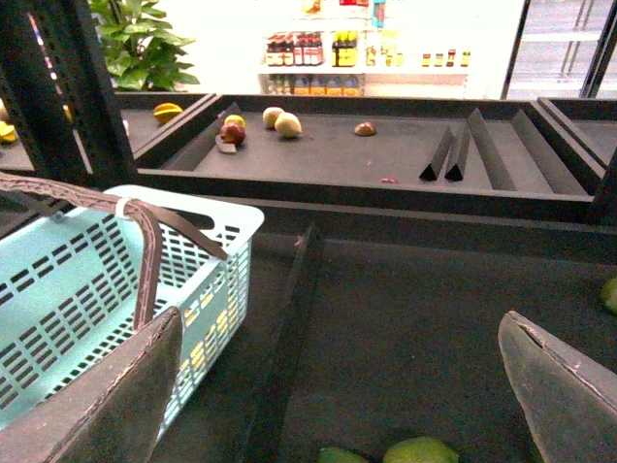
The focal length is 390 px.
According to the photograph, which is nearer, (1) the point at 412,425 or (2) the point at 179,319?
(2) the point at 179,319

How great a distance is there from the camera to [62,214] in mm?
515

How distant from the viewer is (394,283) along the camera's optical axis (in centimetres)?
71.4

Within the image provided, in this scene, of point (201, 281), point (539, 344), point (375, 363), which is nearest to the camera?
point (539, 344)

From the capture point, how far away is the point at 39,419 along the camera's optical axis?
62mm

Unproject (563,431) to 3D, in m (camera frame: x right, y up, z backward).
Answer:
(0.052, -0.041, -0.077)

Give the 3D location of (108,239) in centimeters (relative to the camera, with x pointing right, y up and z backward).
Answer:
(-30.3, -1.2, -58.1)

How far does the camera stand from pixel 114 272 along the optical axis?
59.7 centimetres

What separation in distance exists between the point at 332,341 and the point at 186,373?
23.3 centimetres

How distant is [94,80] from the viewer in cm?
78.9

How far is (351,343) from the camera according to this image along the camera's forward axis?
59.8 centimetres

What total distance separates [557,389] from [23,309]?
1.889 ft

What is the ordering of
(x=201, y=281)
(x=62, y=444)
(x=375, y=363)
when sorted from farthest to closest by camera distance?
1. (x=375, y=363)
2. (x=201, y=281)
3. (x=62, y=444)

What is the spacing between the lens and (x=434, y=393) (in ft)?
1.696

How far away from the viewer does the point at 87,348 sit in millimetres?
550

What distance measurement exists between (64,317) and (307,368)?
344 millimetres

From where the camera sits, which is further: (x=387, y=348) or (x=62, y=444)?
(x=387, y=348)

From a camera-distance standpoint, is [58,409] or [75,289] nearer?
[58,409]

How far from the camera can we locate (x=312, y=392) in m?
0.523

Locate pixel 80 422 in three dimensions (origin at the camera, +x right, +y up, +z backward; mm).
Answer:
(-37, -31, -62)

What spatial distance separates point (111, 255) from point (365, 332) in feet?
1.355

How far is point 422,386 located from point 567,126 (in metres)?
0.898
